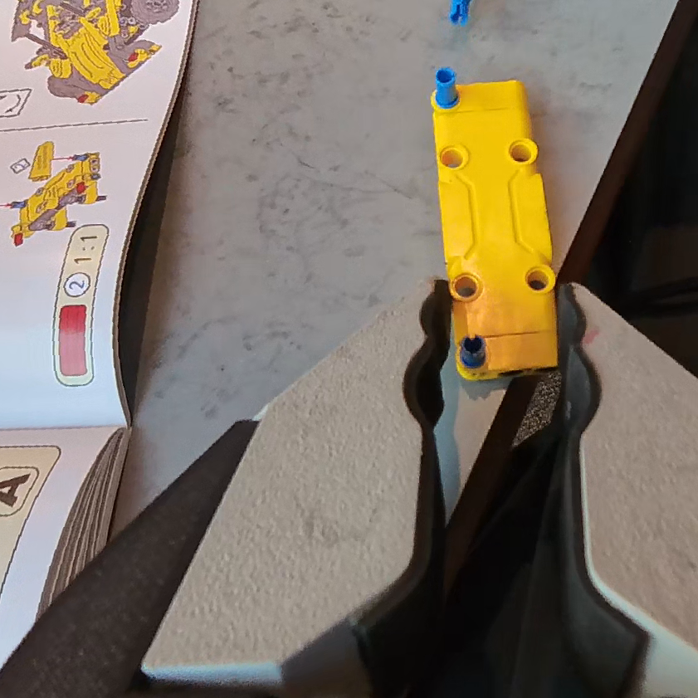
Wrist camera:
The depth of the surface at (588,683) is 7.2 centimeters.
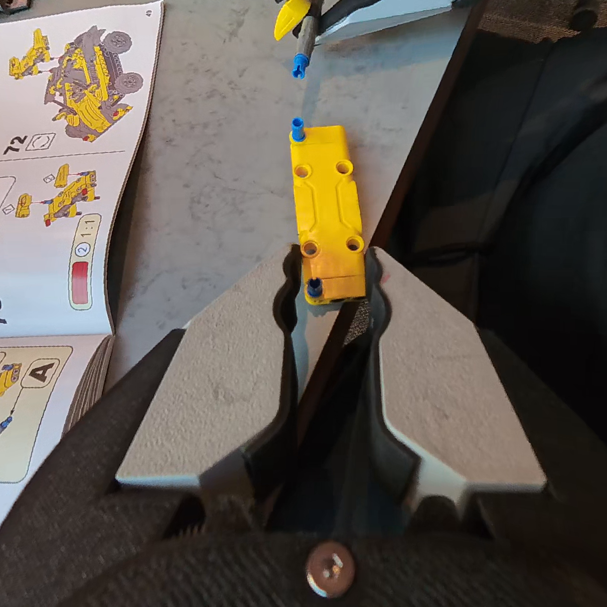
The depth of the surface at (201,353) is 9.0 centimeters.
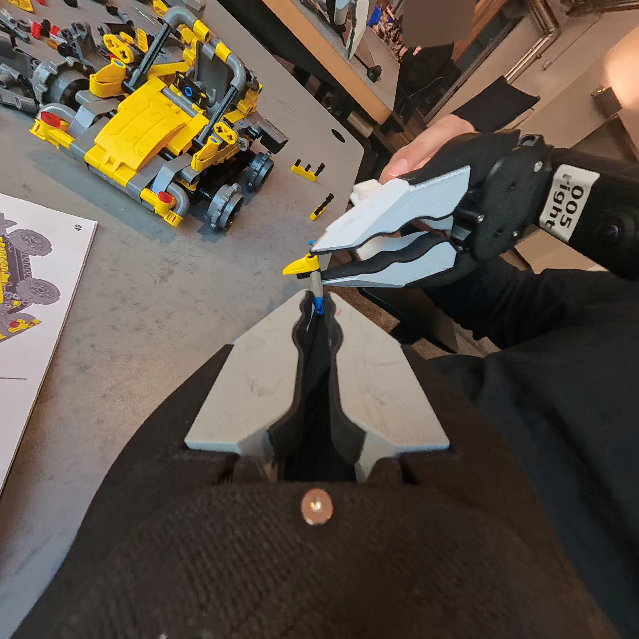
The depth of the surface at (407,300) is 43.9 centimeters.
